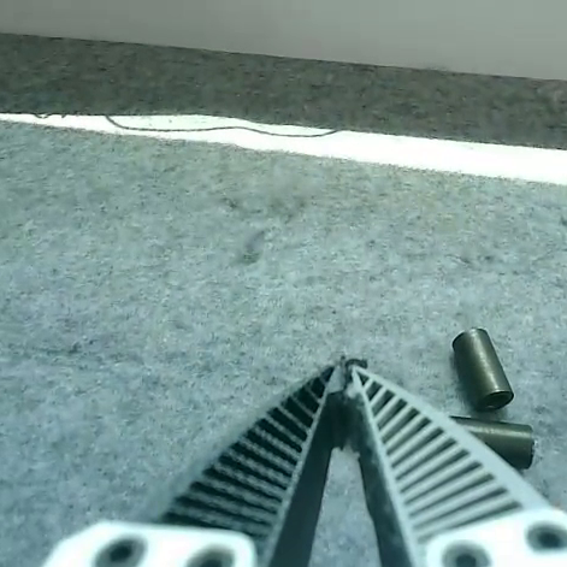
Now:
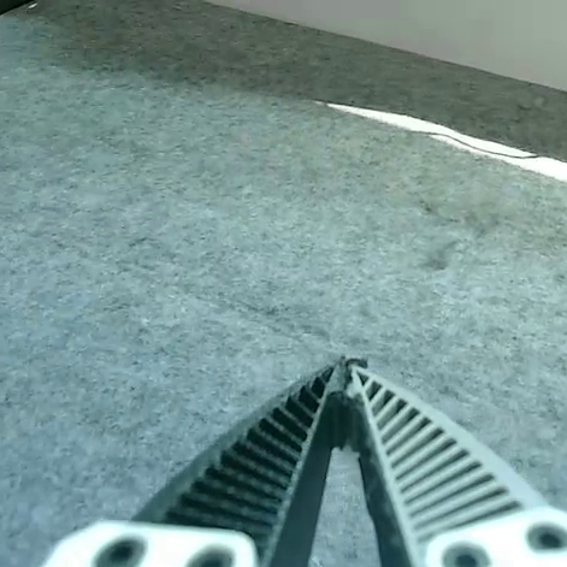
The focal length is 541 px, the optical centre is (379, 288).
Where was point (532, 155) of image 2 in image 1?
[330, 131]
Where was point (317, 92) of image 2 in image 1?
[95, 106]
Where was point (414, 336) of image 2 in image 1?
[233, 336]
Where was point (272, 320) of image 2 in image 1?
[76, 359]
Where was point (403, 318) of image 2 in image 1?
[220, 320]
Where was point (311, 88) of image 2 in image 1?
[88, 103]
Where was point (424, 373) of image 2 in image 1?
[249, 370]
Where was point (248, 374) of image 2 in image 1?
[56, 423]
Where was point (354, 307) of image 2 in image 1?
[166, 322]
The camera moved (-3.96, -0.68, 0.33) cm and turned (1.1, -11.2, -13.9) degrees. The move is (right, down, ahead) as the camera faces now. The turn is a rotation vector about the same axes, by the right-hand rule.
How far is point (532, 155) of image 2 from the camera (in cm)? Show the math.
In image 1: (330, 131)
Lens distortion: small
With the camera's turn undone = (330, 131) rotated by (-1.1, 11.2, 13.9) degrees = (473, 147)
Disparity in x = 473 − 532 = -59 px
Pixels from centre = 473 − 379 = 94 px
Depth = (focal length × move right − pixels from centre × move ahead) ÷ disparity = (541 × (-3.96) − 94 × 0.33) ÷ (-59) = (-2142.36 − 31.02) ÷ (-59) = -2173.38 ÷ (-59) = 36.8 cm
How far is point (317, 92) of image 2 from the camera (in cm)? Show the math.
In image 1: (95, 106)
Lens distortion: small
With the camera's turn undone = (95, 106) rotated by (-1.1, 11.2, 13.9) degrees = (265, 84)
Disparity in x = 265 − 317 = -52 px
Pixels from centre = 265 − 379 = -114 px
Depth = (focal length × move right − pixels from centre × move ahead) ÷ disparity = (541 × (-3.96) − (-114) × 0.33) ÷ (-52) = (-2142.36 − (-37.62)) ÷ (-52) = -2104.74 ÷ (-52) = 40.5 cm
